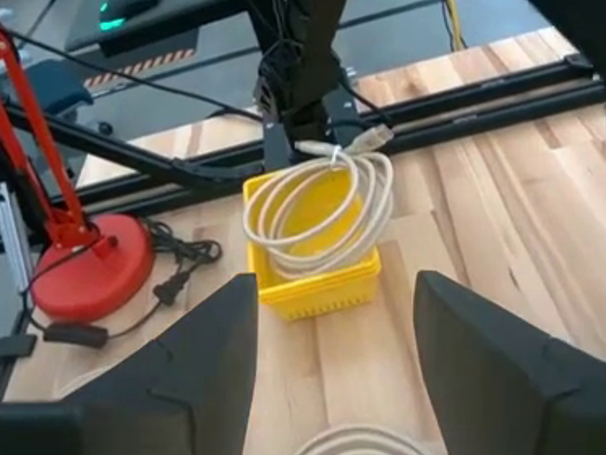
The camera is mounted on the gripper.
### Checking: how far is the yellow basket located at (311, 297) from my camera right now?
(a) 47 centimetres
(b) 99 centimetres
(a) 47 centimetres

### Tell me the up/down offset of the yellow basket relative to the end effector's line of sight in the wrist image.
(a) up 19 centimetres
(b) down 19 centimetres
(b) down 19 centimetres

